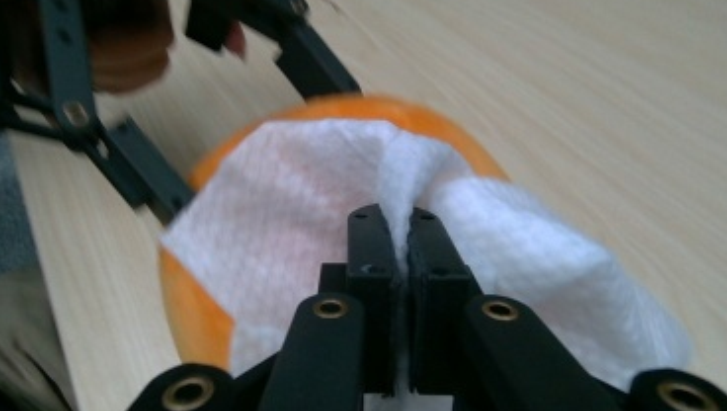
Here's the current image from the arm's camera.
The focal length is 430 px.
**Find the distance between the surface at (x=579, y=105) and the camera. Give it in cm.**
The surface at (x=579, y=105) sits about 28.8 centimetres away.

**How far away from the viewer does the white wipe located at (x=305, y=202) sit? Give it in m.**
Roughly 0.114 metres from the viewpoint.

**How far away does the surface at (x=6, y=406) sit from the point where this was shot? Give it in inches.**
Depth: 9.8 inches.

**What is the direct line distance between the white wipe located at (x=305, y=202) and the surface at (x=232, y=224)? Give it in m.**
It comes to 0.020 metres.

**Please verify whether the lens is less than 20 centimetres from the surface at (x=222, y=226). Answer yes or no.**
yes

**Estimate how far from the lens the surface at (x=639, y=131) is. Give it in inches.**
That's 10.8 inches.

